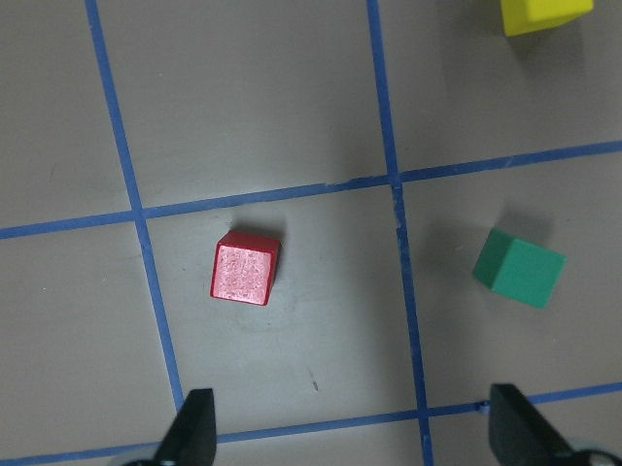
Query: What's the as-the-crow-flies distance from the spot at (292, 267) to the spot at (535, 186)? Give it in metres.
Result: About 0.236 meters.
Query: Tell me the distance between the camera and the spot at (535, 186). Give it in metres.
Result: About 0.411 meters.
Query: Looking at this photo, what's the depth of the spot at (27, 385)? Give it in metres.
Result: About 0.454 meters.
